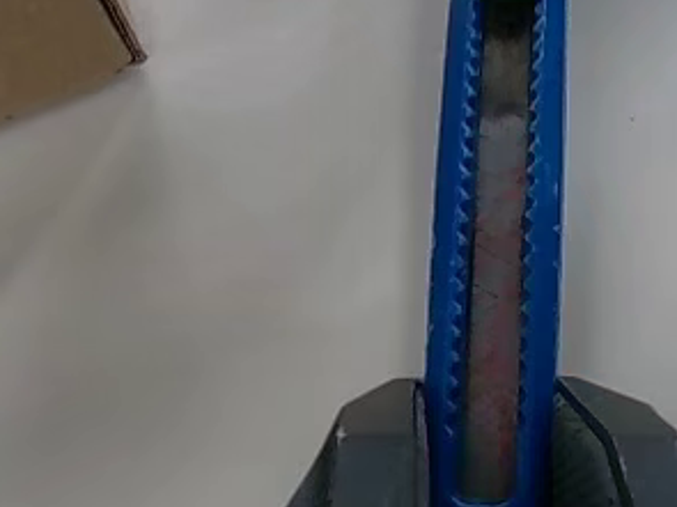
The spot at column 611, row 420 is how far from the camera? Answer: The camera is 3.1 inches from the spot at column 611, row 420.
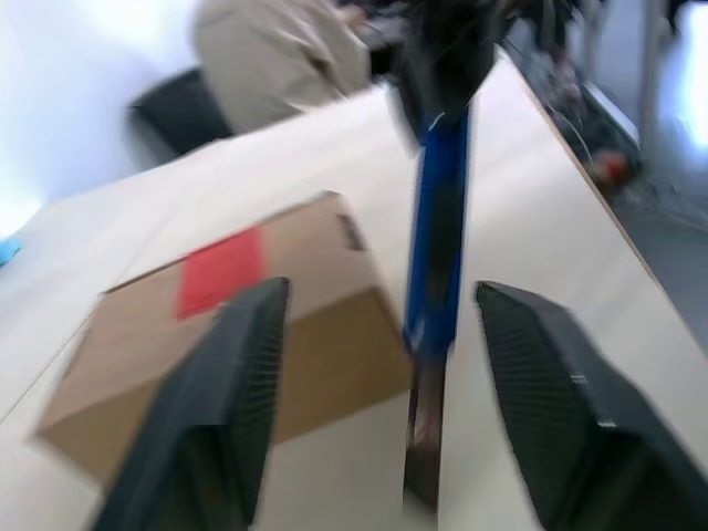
The spot at column 605, row 214 is how far from the camera? Answer: The camera is 11.2 inches from the spot at column 605, row 214.
